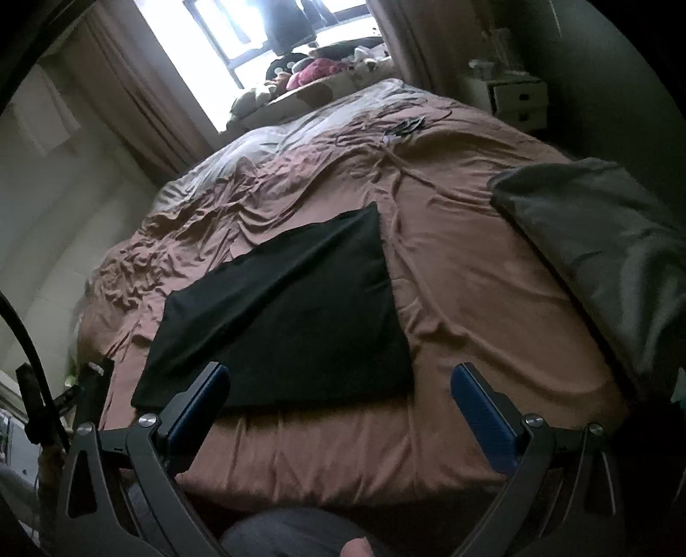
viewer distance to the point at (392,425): 27 centimetres
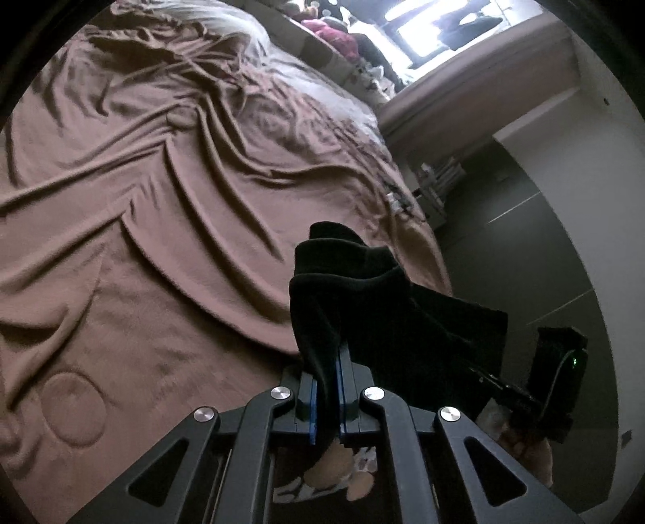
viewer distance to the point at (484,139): 135 centimetres
